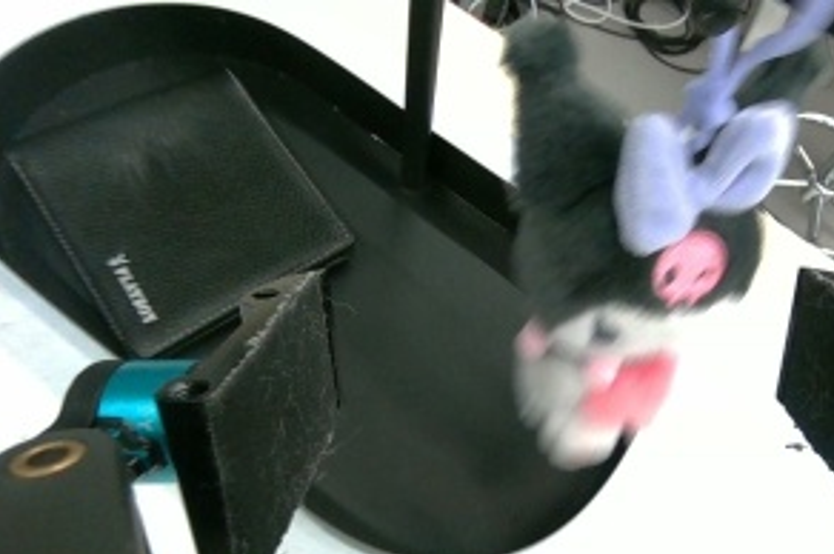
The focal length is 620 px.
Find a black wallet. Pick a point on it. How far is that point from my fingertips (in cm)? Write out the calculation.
Where the fingertips would meet: at (559, 378), depth ≈ 11.2 cm
Black wallet: at (184, 209), depth ≈ 25.1 cm
Ahead = object depth - fingertip depth = 25.1 - 11.2 = 13.9 cm
Right of the fingertips ≈ -14.1 cm
Down from the fingertips ≈ -6.0 cm
Total distance = √(ahead² + right² + down²) = √(13.9² + (-14.1)² + (-6.0)²) = 20.7 cm
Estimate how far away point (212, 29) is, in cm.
28.6
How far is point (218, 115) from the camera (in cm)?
26.8
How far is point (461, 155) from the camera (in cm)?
27.1
